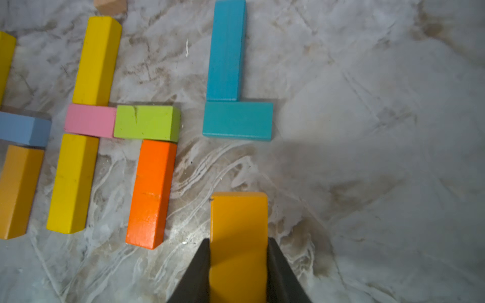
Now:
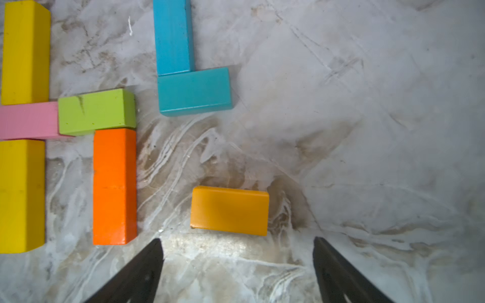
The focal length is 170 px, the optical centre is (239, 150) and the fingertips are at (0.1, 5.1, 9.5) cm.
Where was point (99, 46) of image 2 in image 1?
[157, 62]
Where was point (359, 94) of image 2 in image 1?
[407, 151]
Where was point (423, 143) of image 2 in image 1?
[475, 218]
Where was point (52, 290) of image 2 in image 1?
[83, 271]
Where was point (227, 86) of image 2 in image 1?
[269, 122]
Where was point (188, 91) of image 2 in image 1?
[231, 119]
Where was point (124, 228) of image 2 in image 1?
[154, 234]
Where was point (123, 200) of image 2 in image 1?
[157, 208]
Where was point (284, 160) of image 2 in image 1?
[314, 203]
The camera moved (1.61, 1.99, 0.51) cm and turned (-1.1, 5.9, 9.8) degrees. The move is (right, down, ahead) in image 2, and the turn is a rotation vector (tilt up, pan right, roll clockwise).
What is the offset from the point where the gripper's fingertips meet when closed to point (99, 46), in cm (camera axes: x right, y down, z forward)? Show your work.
In image 1: (157, 62)
Lens distortion: small
Corrected for the turn = (157, 62) rotated by (1.1, -5.9, -9.8) degrees = (118, 70)
Parallax in y = 70 − 46 = 24 px
Pixels from centre = 70 − 150 = -80 px
Depth = (focal length × move down − pixels from centre × move ahead) ÷ parallax = (170 × 1.99 − (-80) × 0.51) ÷ 24 = (338.3 − (-40.8)) ÷ 24 = 379.1 ÷ 24 = 15.8 cm
Right of the camera ≈ -13.0 cm
Down from the camera ≈ -9.0 cm
Offset = (right, down, depth) − fingertips = (-13.0, -9.0, 15.8) − (0.1, 5.1, 9.5) = (-13.1, -14.1, 6.3) cm
Would the fingertips close on that exact spot? no
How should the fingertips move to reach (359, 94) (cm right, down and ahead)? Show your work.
In image 1: (407, 151)
Lens distortion: small, but non-square pixels can throw off triangulation
Estimated depth ≈ 14.1 cm
Right of the camera ≈ 10.0 cm
Down from the camera ≈ -4.4 cm
Offset = (right, down, depth) − fingertips = (10.0, -4.4, 14.1) − (0.1, 5.1, 9.5) = (9.9, -9.5, 4.6) cm
Would the fingertips close on that exact spot? no
